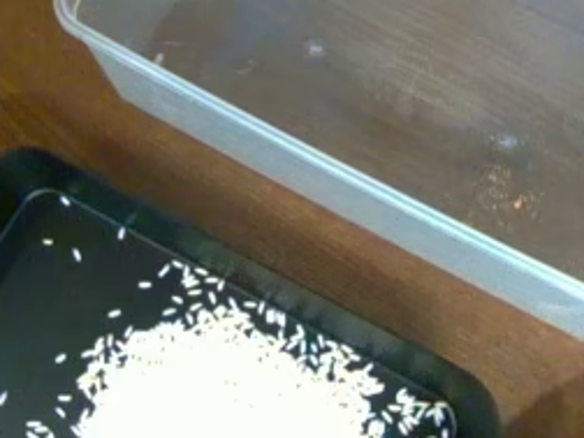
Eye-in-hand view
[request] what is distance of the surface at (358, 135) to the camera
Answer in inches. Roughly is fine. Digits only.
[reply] 16
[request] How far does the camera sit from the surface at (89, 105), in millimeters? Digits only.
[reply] 419
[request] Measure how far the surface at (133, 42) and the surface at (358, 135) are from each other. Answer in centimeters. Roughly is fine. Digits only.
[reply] 14
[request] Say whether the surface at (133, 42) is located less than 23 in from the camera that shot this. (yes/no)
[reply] Yes.
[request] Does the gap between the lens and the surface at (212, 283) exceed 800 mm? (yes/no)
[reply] No.
